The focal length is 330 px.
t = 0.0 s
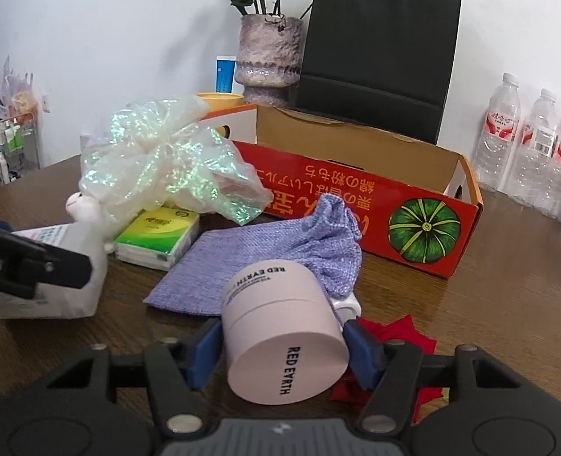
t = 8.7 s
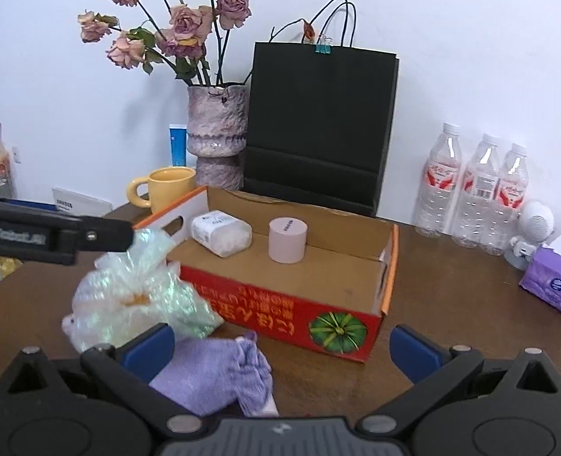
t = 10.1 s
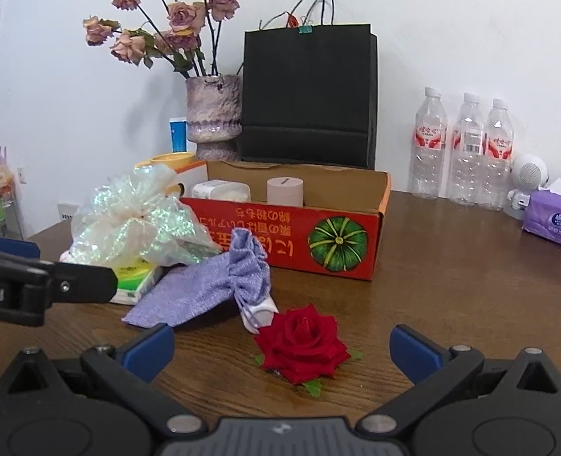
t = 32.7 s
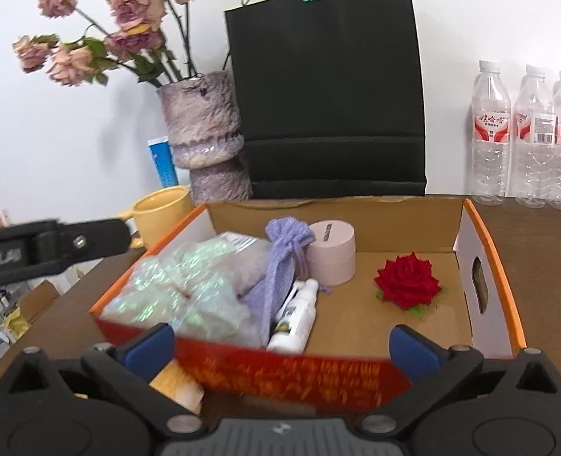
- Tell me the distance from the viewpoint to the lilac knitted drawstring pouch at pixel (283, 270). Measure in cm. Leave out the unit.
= 30.3
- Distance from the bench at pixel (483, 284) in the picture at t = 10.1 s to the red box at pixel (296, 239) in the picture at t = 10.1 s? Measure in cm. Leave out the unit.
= 21.6
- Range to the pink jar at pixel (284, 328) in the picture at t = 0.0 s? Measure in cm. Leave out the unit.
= 11.1
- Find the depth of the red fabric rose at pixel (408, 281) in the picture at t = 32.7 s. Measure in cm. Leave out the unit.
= 28.5
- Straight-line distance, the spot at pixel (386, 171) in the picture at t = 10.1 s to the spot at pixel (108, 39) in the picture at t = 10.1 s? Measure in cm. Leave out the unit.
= 92.7
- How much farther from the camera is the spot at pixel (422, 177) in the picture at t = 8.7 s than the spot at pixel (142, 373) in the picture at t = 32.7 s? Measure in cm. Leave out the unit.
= 52.7
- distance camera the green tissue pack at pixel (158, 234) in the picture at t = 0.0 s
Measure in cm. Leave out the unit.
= 23.7
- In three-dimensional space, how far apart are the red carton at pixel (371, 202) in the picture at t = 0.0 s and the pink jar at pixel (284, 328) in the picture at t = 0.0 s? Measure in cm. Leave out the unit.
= 17.4
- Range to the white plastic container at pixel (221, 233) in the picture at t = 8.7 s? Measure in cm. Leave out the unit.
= 48.1
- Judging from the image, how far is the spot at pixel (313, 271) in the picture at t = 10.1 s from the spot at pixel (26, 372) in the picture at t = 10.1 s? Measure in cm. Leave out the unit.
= 29.5
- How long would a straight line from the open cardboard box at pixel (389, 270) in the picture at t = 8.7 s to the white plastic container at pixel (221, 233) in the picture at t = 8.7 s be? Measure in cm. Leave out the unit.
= 24.4
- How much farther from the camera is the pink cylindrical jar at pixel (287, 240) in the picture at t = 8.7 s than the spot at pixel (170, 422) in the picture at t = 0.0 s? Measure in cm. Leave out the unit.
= 41.5
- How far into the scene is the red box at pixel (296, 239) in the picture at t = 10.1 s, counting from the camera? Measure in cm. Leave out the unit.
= 33.2
